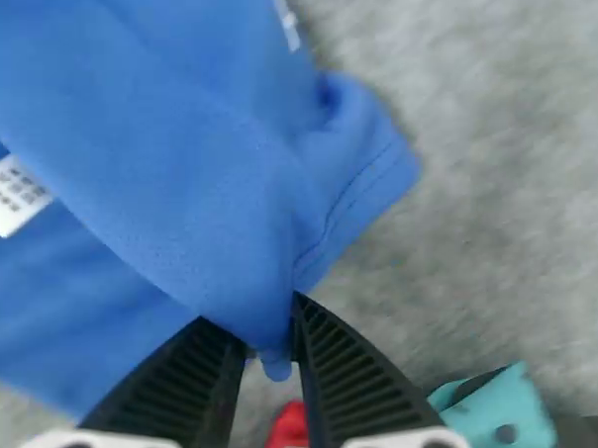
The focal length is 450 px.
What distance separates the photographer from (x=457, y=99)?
17.9 centimetres

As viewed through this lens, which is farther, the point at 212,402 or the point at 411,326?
the point at 411,326

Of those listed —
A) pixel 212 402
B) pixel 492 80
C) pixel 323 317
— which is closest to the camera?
pixel 212 402

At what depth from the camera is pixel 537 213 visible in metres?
0.197

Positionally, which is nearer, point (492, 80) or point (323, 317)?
point (323, 317)

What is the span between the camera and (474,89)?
0.179 meters

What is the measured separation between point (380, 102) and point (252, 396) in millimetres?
137

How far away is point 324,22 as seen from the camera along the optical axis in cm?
16.3

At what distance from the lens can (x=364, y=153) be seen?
0.518ft

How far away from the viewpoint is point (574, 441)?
205 mm

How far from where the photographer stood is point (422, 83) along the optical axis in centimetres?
17.5

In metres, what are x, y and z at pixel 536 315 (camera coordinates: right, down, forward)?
(0.114, 0.044, 0.212)

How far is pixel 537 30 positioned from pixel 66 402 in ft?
0.755

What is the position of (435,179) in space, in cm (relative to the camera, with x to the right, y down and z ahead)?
(5.7, -1.9, 18.5)

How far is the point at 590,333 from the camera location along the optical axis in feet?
0.725

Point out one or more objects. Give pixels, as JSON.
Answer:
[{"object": "small white label", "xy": [14, 195]}]

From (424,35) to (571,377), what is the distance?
186mm

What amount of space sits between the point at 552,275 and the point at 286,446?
0.144 meters
